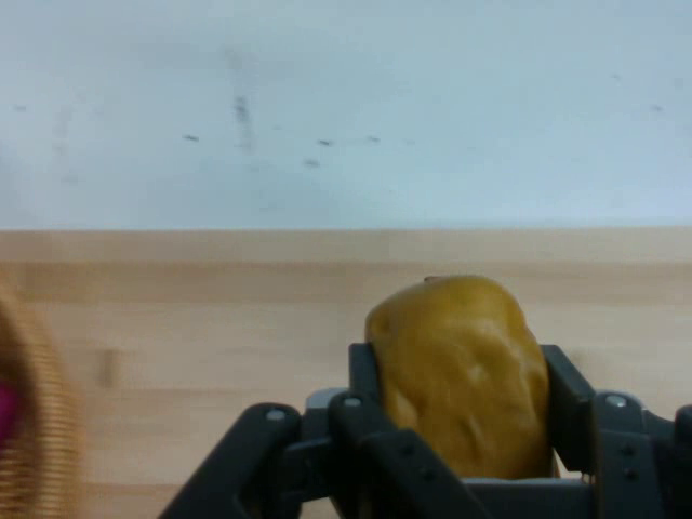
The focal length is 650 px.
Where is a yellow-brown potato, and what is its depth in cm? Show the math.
Position in the image: (464, 373)
Edges: (382, 385), (547, 373)
Size in pixels = sqrt((547 - 382)**2 + (385 - 373)**2) = 165 px
Physical size ~ 4.0 cm
Distance = focal length * physical size / size in pixels = 650 * 4.0 / 165 = 15.8 cm
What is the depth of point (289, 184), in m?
0.399
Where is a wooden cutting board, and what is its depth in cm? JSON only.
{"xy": [217, 325], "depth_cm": 37.0}
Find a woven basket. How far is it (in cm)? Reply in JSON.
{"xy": [38, 411], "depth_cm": 27.7}
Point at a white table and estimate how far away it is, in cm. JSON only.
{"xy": [346, 108], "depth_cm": 41.3}
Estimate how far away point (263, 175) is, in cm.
40.2
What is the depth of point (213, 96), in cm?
42.1
